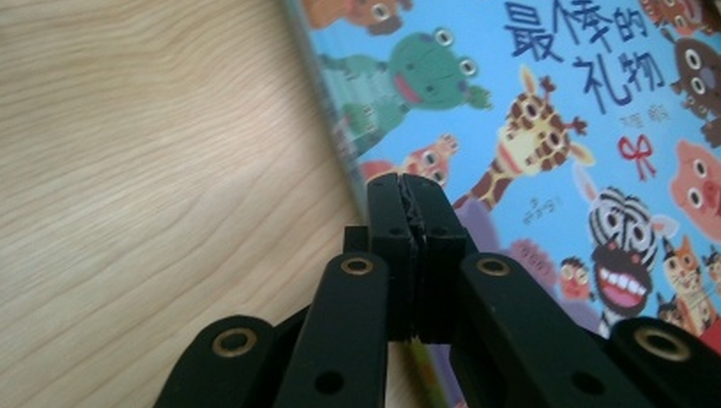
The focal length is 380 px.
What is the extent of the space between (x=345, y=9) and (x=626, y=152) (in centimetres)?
13.7

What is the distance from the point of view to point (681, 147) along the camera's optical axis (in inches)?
7.31

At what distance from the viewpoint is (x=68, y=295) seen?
0.104 meters

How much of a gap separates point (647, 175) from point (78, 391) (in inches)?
8.83

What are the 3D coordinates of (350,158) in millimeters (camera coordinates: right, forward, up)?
(-3, 122, 15)

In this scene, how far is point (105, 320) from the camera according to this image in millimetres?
106

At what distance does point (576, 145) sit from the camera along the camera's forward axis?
15.8 cm

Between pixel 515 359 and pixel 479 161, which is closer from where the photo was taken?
pixel 515 359

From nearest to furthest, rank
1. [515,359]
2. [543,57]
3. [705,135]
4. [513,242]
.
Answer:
1. [515,359]
2. [513,242]
3. [543,57]
4. [705,135]

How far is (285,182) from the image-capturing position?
0.132 meters

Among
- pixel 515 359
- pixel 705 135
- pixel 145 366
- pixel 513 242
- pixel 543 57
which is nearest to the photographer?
pixel 515 359

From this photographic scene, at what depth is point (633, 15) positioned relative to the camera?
0.643 feet

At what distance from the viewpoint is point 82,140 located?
113mm

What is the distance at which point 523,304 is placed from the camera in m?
0.063

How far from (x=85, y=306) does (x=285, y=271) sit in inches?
2.18

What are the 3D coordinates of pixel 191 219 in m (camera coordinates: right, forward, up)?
(-0.052, 0.119, -0.005)

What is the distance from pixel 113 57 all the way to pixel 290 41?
0.193ft

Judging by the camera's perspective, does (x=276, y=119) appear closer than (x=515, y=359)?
No

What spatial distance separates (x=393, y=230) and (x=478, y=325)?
2.5cm

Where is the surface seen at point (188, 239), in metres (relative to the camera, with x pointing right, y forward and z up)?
(-0.053, 0.117, -0.011)

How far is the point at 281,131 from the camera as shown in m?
0.136

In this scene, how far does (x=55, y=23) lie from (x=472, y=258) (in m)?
0.140

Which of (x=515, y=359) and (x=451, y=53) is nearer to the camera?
(x=515, y=359)
